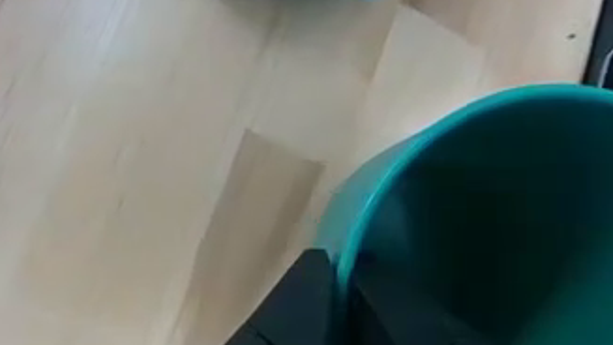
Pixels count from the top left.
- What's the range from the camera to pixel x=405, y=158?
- 9.8 cm
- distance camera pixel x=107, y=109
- 18.4 cm
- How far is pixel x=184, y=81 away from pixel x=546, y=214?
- 11.5 cm
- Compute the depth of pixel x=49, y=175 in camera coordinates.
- 17.6 cm
